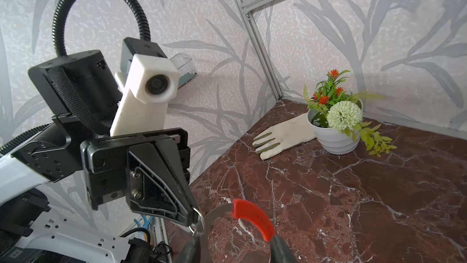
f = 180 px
The Euclidean distance from the gripper fingertips to the potted plant is 41.4 cm.
